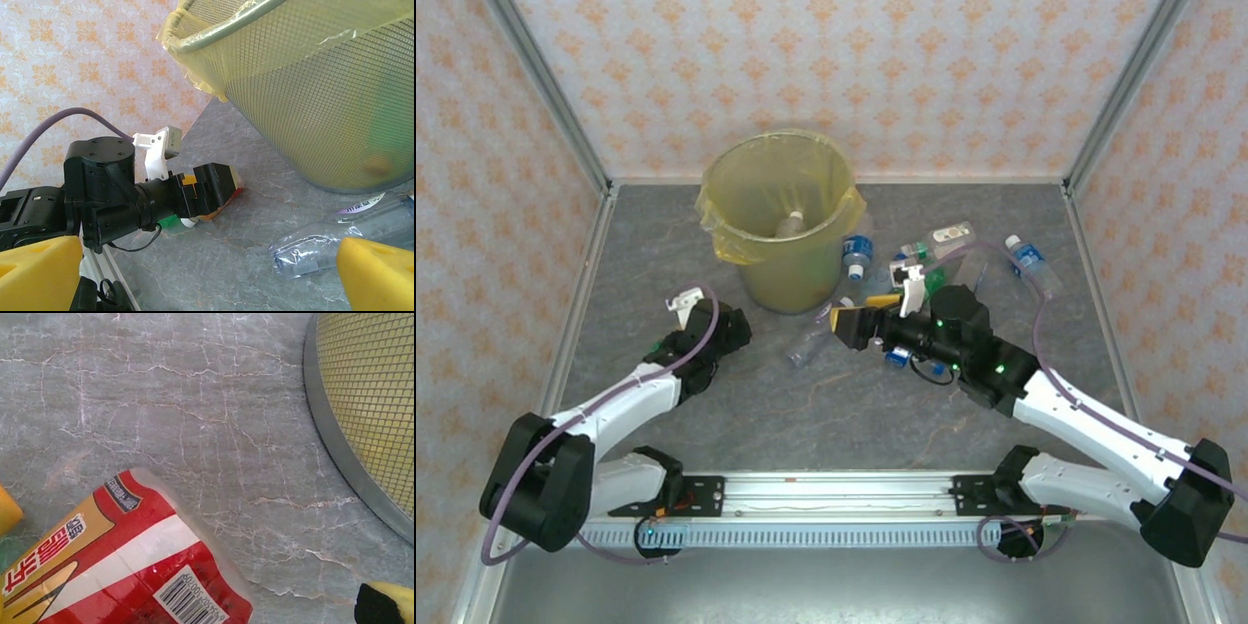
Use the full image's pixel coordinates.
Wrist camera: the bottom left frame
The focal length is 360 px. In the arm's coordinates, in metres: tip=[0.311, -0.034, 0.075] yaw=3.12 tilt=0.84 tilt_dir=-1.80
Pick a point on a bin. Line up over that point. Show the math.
Bin: pixel (407, 385)
Spot straight below the gripper: (176, 603)
Offset right in the picture ≈ 0.090 m
Offset up in the picture ≈ 0.077 m
Picture right, in the arm's axes = (cos(yaw), sin(yaw)) = (cos(3.12), sin(3.12)) = (-1.000, 0.022)
Picture up, in the arm's axes = (-sin(yaw), cos(yaw)) = (-0.022, -1.000)
Move = offset right · picture right + offset up · picture up = 0.090 · (-1.000, 0.022) + 0.077 · (-0.022, -1.000) = (-0.092, -0.075) m
New position = tip + move = (0.311, -0.034) + (-0.092, -0.075) = (0.219, -0.109) m
Distance to move = √((-0.092)² + (-0.075)²) = 0.119 m
Lined up before the move (within 0.02 m)? 0.119 ≥ 0.02, so no
